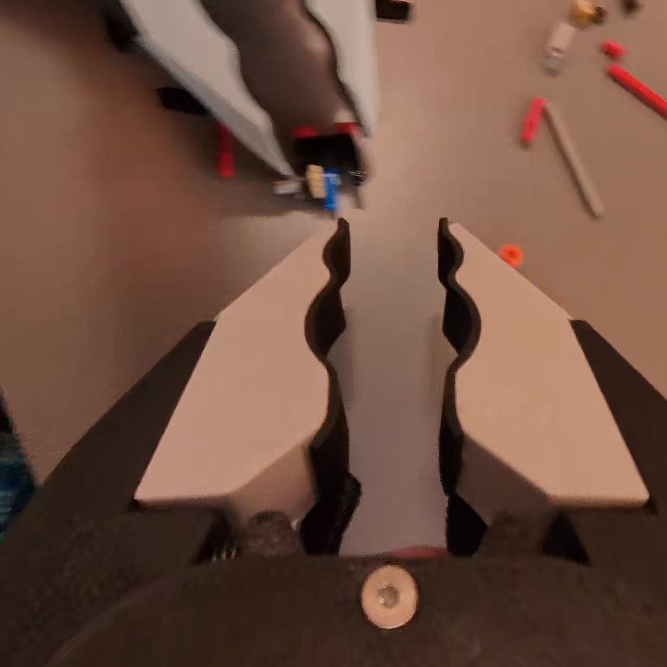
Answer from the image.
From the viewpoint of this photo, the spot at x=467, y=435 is 7.2 cm away.
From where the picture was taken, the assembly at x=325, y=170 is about 17.2 cm away.
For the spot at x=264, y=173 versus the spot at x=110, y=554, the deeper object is the spot at x=264, y=173.
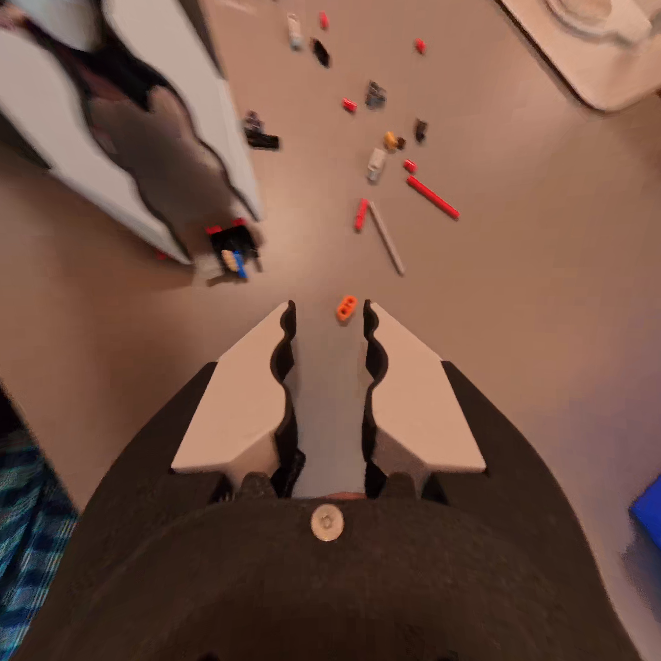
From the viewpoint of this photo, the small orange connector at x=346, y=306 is 17.4 cm away.
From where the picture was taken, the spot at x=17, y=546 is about 18.1 cm away.
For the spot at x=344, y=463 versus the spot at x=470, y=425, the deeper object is the spot at x=344, y=463.
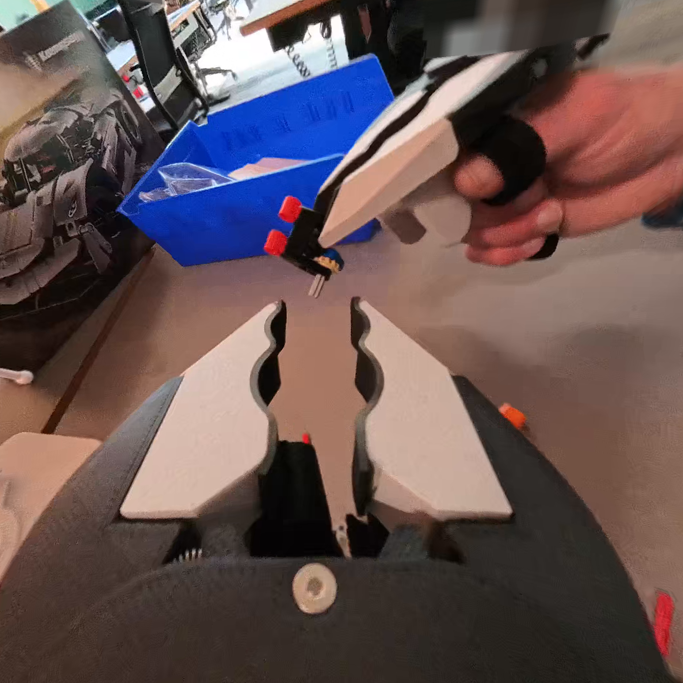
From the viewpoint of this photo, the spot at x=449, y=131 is 13.6 cm away.
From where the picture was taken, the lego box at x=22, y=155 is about 37.7 cm away.
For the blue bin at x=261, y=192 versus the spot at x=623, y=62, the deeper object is the spot at x=623, y=62.
